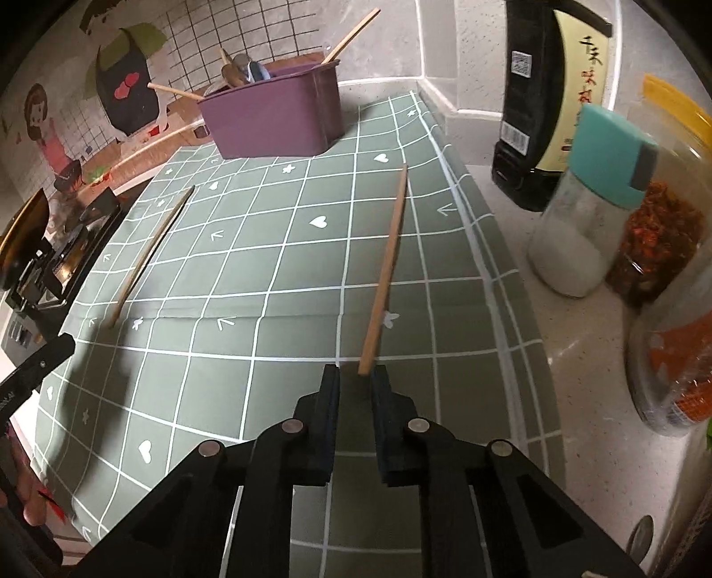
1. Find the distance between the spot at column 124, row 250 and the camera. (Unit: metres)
0.249 m.
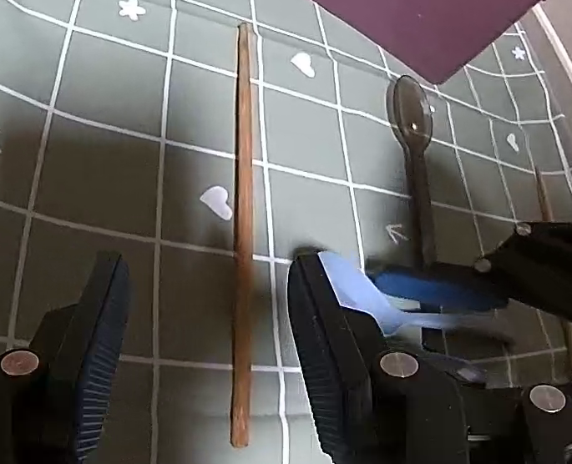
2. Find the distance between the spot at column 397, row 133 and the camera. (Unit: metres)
0.296 m.
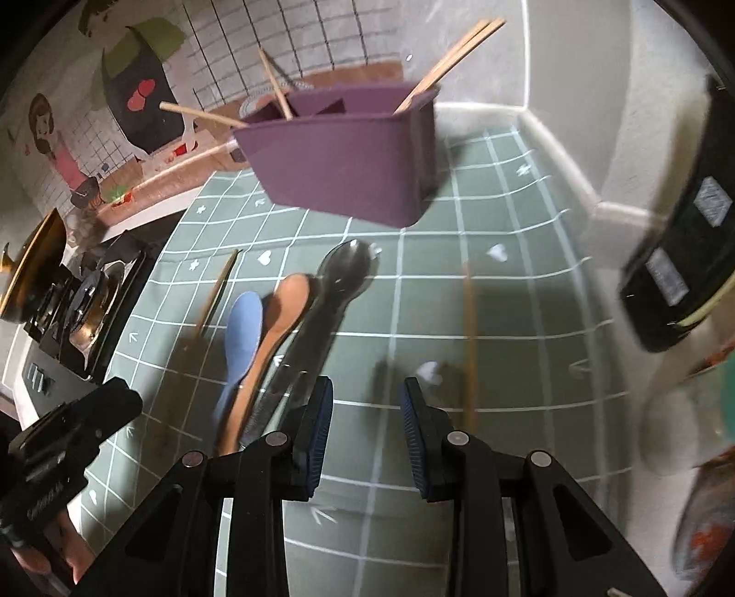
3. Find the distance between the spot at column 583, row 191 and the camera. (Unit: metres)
0.152 m.
